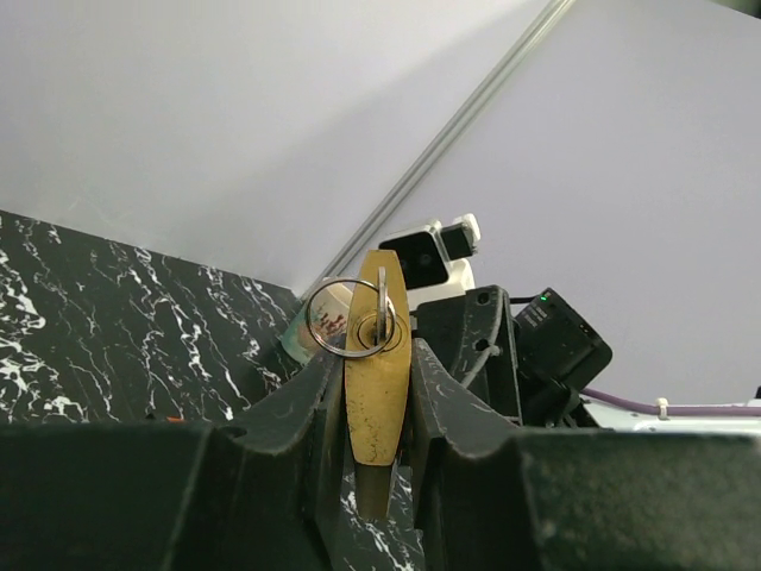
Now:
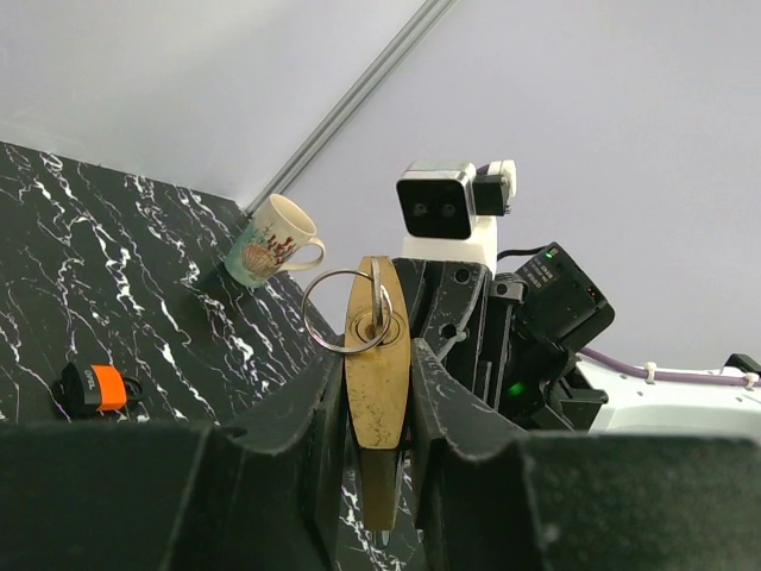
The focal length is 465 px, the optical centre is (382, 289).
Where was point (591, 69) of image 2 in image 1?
[611, 156]
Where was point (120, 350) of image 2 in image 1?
[190, 409]
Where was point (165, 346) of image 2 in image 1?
[228, 409]
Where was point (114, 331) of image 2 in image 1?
[186, 392]
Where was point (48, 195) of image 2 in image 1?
[138, 280]
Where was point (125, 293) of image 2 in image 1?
[196, 361]
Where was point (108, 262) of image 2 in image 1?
[183, 335]
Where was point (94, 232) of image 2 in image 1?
[173, 311]
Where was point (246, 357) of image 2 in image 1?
hidden
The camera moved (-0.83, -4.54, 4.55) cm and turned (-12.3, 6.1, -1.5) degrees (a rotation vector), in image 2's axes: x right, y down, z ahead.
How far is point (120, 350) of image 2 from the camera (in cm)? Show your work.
In image 1: (190, 409)
Lens distortion: small
Without the rotation = (190, 409) rotated by (12.3, -6.1, 1.5) degrees = (134, 304)
Shift in y = 304 - 350 = -46 px
Pixels from centre = 304 - 289 = 15 px
Depth = (focal length * move down - pixels from centre * move ahead) / shift = (465 * (-4.54) - 15 * 4.55) / (-46) = (-2111.1 - 68.25) / (-46) = -2179.35 / (-46) = 47.4 cm
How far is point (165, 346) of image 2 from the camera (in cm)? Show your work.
In image 1: (228, 409)
Lens distortion: small
Without the rotation = (228, 409) rotated by (12.3, -6.1, 1.5) degrees = (175, 305)
Shift in y = 305 - 346 = -41 px
Pixels from centre = 305 - 289 = 16 px
Depth = (focal length * move down - pixels from centre * move ahead) / shift = (465 * (-4.54) - 16 * 4.55) / (-41) = (-2111.1 - 72.8) / (-41) = -2183.9 / (-41) = 53.3 cm
